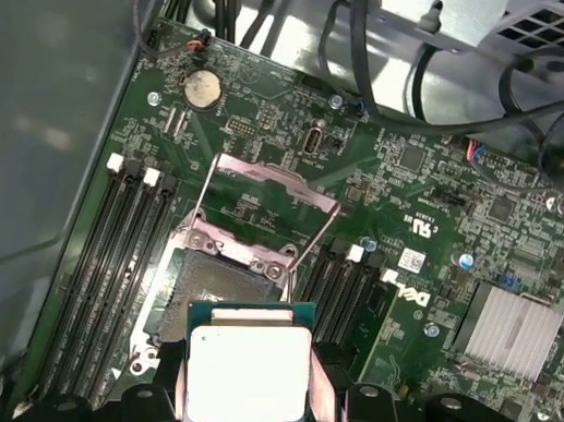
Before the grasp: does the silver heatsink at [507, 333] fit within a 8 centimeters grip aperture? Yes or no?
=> yes
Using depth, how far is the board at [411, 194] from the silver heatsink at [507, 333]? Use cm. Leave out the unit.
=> 9
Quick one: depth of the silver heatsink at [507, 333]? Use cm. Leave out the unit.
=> 24
